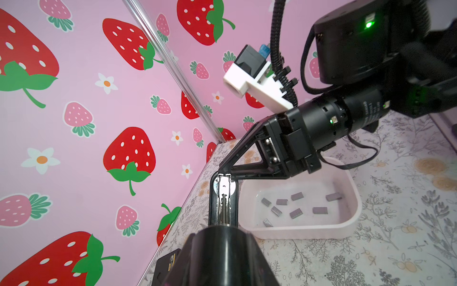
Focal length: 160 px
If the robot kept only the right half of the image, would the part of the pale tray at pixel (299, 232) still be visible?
yes

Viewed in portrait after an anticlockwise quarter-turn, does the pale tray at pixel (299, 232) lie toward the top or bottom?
top

